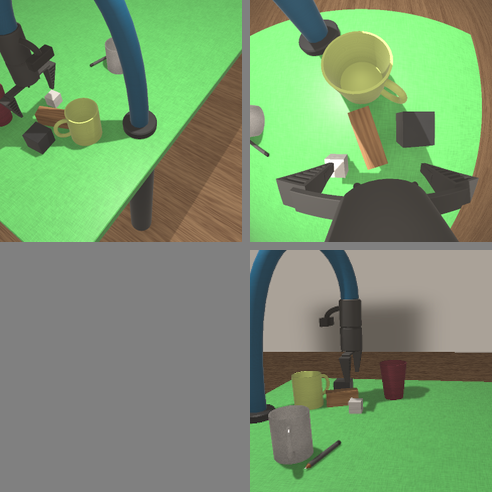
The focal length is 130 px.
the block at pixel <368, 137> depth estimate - 0.180 meters
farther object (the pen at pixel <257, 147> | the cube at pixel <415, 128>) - The pen
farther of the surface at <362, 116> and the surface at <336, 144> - The surface at <336, 144>
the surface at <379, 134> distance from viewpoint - 0.221 meters
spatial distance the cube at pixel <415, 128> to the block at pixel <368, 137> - 0.069 meters
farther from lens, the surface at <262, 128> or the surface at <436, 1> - The surface at <436, 1>
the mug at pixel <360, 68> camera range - 0.214 meters
